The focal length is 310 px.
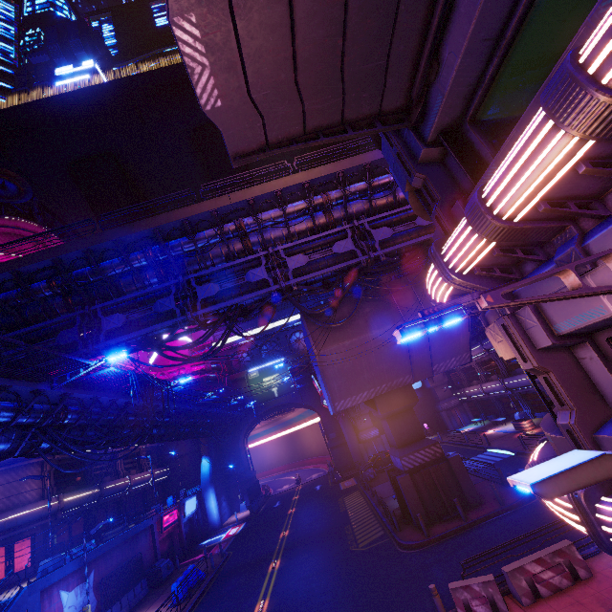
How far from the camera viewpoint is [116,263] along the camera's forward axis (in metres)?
16.0

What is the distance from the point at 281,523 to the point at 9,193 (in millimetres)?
45204

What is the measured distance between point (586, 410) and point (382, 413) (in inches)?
621

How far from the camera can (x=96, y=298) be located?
16609 mm

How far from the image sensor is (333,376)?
19047 millimetres

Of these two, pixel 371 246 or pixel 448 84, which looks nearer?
pixel 448 84

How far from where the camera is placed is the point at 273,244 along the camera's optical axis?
1750cm

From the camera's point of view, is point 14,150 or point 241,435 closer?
point 241,435

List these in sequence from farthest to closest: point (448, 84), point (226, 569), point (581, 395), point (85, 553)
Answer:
1. point (226, 569)
2. point (85, 553)
3. point (448, 84)
4. point (581, 395)

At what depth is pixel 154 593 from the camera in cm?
2300

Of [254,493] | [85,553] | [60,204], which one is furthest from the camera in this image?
[60,204]

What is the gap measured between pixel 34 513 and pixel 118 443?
12.7 metres

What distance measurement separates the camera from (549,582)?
966cm

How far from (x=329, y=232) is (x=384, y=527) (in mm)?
19028

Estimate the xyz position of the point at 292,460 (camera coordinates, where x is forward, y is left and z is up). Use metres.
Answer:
(72.25, 3.27, -36.46)

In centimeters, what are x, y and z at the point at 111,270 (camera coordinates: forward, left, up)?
(1598, 1016, 187)

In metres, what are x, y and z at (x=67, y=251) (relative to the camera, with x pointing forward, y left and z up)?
(15.05, 11.73, 2.66)

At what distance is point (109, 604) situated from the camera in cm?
2069

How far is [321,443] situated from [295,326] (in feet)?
81.3

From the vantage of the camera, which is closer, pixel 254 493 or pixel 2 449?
pixel 2 449

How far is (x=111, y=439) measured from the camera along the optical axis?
1881 cm

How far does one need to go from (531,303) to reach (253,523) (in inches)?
1568

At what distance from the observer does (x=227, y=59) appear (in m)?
4.86
